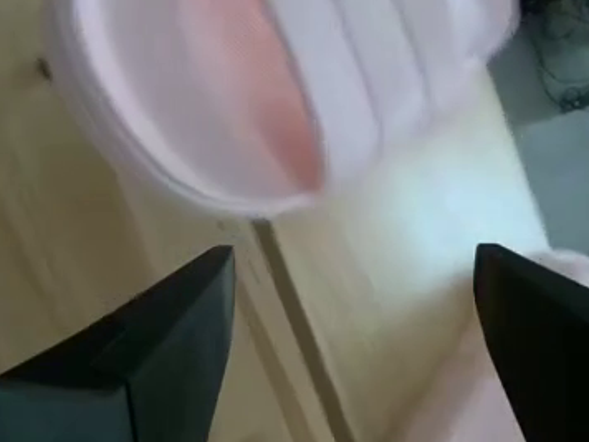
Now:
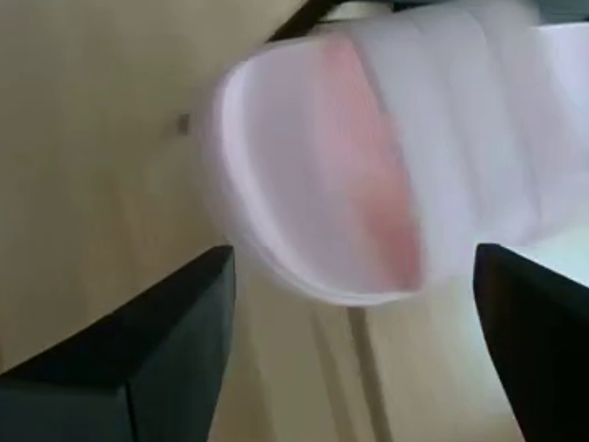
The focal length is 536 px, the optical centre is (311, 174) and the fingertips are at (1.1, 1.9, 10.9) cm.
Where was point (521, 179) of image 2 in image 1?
[412, 67]
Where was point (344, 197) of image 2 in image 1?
[229, 99]
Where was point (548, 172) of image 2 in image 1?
[435, 60]
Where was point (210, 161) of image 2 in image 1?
[72, 67]
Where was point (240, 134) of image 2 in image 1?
[104, 37]
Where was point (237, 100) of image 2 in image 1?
out of view
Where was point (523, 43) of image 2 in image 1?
out of view
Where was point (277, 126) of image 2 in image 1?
[150, 29]
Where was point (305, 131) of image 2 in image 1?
[184, 31]
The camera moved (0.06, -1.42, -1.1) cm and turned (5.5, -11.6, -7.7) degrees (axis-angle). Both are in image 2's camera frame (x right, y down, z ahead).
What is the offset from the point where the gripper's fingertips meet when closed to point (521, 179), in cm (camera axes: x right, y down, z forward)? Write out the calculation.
In image 1: (412, 67)
Lens distortion: small
Without the rotation = (412, 67) rotated by (-5.5, 11.6, 7.7) degrees = (539, 137)
Shift in y = 137 − 179 = -42 px
Pixels from centre = 137 − 174 = -37 px
Depth = (focal length × move down − pixels from centre × move ahead) / shift = (536 × (-1.42) − (-37) × (-1.1)) / (-42) = (-761.12 − 40.7) / (-42) = -801.82 / (-42) = 19.1 cm
Right of the camera = (x − centre x) × depth / focal length = (521 − 311) × 19.1 / 536 = 7.5 cm
Down from the camera = (y − centre y) × depth / focal length = (179 − 174) × 19.1 / 536 = 0.2 cm
From the fingertips = (right, down, depth) − fingertips = (7.5, 0.2, 19.1) − (1.1, 1.9, 10.9) = (6.4, -1.7, 8.2) cm
Between the fingers? no
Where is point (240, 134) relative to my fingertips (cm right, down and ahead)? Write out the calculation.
In image 1: (104, 37)
Lens distortion: small
Without the rotation = (104, 37) rotated by (-5.5, 11.6, 7.7) degrees = (239, 79)
Shift in y = 79 − 134 = -55 px
Pixels from centre = 79 − 174 = -95 px
Depth = (focal length × move down − pixels from centre × move ahead) / shift = (536 × (-1.42) − (-95) × (-1.1)) / (-55) = (-761.12 − 104.5) / (-55) = -865.62 / (-55) = 15.7 cm
Right of the camera = (x − centre x) × depth / focal length = (240 − 311) × 15.7 / 536 = -2.1 cm
Down from the camera = (y − centre y) × depth / focal length = (134 − 174) × 15.7 / 536 = -1.2 cm
From the fingertips = (right, down, depth) − fingertips = (-2.1, -1.2, 15.7) − (1.1, 1.9, 10.9) = (-3.2, -3.1, 4.8) cm
Between the fingers? no
